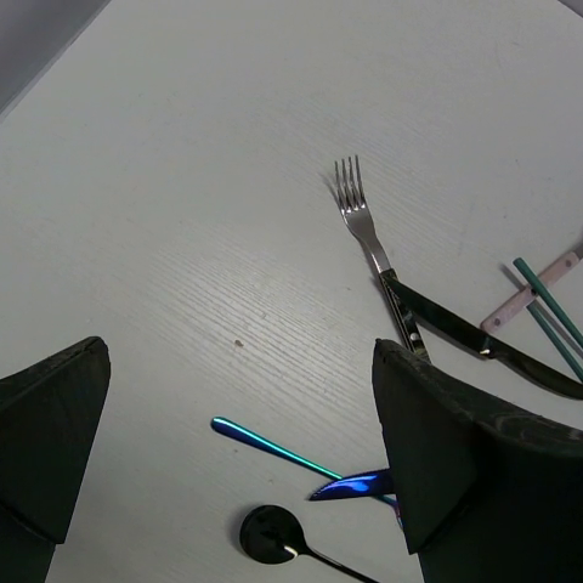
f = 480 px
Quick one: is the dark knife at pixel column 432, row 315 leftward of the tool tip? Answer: No.
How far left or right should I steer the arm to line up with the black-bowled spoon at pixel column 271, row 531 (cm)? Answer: Estimate: 1.6 centimeters right.
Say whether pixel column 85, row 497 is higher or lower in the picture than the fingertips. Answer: Pixel column 85, row 497 is lower in the picture.
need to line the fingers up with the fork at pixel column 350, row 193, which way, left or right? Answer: From what I can see, right.
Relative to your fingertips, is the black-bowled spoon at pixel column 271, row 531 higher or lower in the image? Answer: In the image, the black-bowled spoon at pixel column 271, row 531 appears lower than the fingertips.
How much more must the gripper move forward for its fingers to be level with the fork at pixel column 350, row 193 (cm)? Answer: That'd be 24.5 centimeters.
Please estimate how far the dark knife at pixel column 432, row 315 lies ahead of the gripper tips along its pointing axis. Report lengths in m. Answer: Close to 0.155 meters.
